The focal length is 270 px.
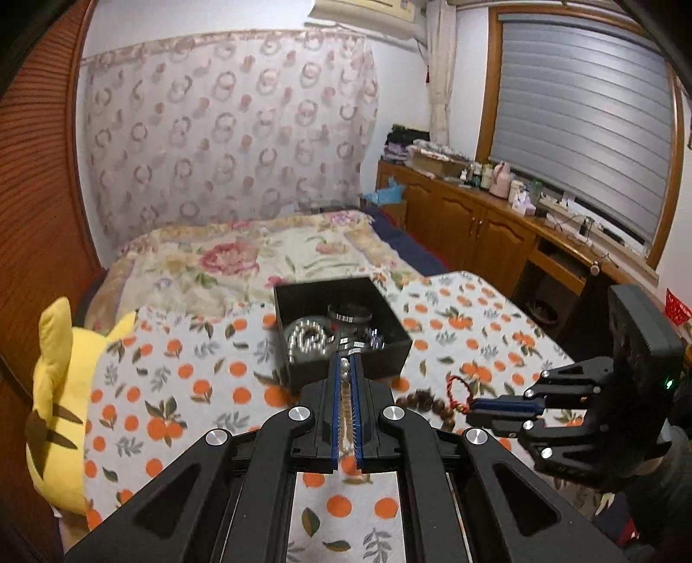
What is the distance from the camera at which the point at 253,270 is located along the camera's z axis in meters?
0.960

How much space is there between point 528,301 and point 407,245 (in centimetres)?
96.1

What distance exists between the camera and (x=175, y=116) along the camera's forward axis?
1.243m

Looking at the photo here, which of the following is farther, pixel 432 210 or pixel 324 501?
pixel 432 210

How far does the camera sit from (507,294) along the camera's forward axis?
1329 mm

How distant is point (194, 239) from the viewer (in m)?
1.120

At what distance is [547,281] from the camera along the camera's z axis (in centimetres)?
139.0

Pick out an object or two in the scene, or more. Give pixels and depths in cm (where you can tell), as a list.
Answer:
- yellow plush toy [52, 390]
- pearl strand [307, 340]
- floral cover [242, 259]: 102.7 cm

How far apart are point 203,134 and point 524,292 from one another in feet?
7.769

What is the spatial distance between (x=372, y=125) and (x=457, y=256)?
4.261ft

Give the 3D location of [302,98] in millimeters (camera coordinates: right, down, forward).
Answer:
(-321, -1465, 1575)

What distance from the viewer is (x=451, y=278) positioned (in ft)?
1.614

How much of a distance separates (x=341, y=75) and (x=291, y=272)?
1726mm

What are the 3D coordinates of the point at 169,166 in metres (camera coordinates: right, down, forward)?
(-1.258, -0.913, 1.432)

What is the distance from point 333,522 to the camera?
0.160 meters

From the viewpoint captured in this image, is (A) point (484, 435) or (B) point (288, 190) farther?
(B) point (288, 190)

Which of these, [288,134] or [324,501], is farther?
[288,134]

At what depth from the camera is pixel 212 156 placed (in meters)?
1.551
